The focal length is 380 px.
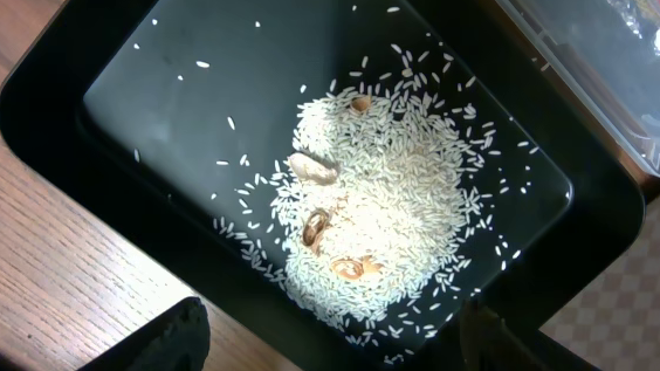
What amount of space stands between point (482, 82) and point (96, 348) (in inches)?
11.07

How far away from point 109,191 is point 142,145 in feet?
0.098

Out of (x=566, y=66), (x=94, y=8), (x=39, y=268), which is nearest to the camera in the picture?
(x=94, y=8)

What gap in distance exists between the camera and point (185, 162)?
20.9 cm

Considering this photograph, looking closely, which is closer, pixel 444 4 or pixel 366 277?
pixel 444 4

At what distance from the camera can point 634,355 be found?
259mm

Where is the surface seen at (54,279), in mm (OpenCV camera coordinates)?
(-164, 56, 225)

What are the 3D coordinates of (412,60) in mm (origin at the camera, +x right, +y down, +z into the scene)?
(44, -67, 202)

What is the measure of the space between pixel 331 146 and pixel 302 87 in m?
0.036

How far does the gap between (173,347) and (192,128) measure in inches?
5.77

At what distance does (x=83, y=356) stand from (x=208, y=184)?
0.142m

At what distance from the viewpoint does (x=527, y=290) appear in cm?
22.5

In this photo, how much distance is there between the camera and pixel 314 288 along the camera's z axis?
0.231 meters

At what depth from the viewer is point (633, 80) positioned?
202mm

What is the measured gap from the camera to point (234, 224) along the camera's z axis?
21.9 centimetres

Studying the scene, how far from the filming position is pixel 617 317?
0.823ft

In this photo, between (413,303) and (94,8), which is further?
(413,303)

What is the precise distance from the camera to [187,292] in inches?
9.15

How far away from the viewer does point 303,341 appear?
0.709 feet

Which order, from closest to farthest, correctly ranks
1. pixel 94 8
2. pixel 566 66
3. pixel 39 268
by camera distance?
pixel 94 8, pixel 566 66, pixel 39 268

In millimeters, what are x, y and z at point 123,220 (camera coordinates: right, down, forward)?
(-100, 17, 183)

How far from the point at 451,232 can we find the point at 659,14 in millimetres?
153
